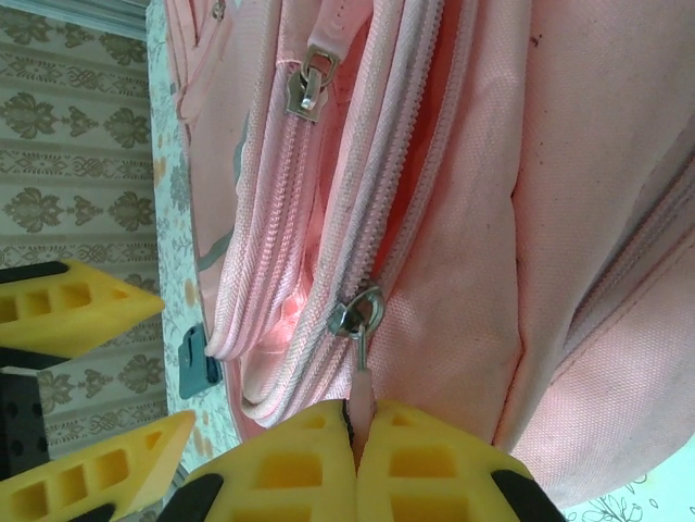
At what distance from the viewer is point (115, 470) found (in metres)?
0.15

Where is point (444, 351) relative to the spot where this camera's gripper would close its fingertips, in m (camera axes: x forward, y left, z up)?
(0.007, -0.021, 0.014)

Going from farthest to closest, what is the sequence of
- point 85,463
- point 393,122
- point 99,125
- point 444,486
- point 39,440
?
1. point 99,125
2. point 39,440
3. point 85,463
4. point 393,122
5. point 444,486

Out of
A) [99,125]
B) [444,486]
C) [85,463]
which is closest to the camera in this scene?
[444,486]

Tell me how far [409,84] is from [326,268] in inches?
1.73

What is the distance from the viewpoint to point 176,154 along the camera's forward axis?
0.57 metres

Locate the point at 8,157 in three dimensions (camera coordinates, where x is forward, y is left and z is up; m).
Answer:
(0.618, 0.506, 0.153)

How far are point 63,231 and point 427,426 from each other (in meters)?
0.75

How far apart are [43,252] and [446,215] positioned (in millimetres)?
739

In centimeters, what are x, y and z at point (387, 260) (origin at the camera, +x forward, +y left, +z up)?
(9.8, -0.8, 0.0)

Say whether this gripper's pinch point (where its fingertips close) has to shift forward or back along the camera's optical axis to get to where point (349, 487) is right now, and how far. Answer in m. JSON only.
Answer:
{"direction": "back", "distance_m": 0.034}

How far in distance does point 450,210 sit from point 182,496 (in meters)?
0.07

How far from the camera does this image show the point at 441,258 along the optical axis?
3.89 inches

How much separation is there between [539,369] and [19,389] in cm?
21.2

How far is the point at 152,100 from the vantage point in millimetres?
651

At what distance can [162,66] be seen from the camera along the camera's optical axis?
60.4cm

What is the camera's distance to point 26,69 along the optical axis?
0.63 meters

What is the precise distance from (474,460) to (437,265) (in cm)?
4.5

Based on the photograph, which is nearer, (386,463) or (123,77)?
(386,463)

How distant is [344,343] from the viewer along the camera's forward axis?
0.324 feet

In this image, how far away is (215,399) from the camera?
51.3 centimetres

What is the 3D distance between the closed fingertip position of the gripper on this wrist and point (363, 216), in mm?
45

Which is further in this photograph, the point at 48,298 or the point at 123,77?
the point at 123,77

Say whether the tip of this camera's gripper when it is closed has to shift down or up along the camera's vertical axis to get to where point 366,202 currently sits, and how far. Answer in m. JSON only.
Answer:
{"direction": "up", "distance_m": 0.048}

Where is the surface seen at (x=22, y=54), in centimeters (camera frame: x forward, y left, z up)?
(62.6, 49.0, 30.7)

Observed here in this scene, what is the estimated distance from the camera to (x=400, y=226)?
0.324 feet

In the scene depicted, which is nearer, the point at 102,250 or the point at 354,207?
the point at 354,207
